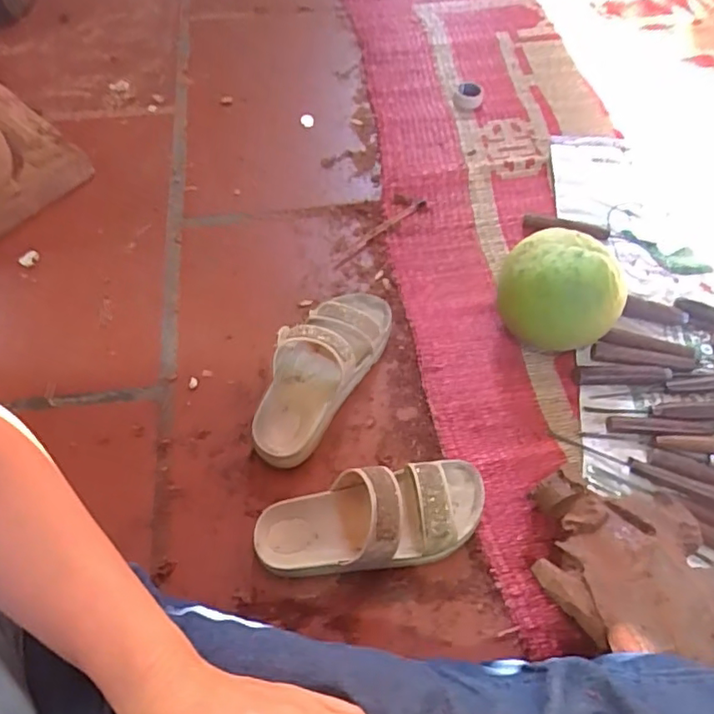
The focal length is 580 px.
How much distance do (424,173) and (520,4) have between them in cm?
44.6

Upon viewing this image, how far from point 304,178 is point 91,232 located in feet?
0.981

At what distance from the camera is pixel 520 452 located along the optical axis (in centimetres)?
62.0

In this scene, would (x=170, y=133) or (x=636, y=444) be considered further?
(x=170, y=133)

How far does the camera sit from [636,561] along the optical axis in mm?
485

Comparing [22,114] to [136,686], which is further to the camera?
[22,114]

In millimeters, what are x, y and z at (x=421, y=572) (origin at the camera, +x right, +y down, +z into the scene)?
(63, 212, 566)

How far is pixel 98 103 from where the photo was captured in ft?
2.927

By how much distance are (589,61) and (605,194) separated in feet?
1.320

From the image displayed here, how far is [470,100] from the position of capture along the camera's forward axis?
0.877 meters

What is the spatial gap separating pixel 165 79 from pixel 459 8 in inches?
20.58

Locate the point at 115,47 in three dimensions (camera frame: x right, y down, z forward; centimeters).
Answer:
(-43.1, -55.2, 102.9)

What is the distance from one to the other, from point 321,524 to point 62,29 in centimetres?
99.1

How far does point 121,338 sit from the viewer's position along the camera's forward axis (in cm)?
70.1

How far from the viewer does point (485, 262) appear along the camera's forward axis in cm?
73.9

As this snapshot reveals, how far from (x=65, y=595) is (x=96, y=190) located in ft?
2.150

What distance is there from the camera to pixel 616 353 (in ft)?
2.172

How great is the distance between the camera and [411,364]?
2.231ft

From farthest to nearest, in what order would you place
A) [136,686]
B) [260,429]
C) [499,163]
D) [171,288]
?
[499,163]
[171,288]
[260,429]
[136,686]

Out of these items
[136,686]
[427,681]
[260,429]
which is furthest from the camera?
[260,429]

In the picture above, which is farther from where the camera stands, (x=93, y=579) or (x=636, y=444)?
(x=636, y=444)

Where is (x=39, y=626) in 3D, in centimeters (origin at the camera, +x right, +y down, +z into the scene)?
(-17.4, 14.8, 31.7)

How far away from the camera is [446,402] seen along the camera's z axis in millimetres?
648
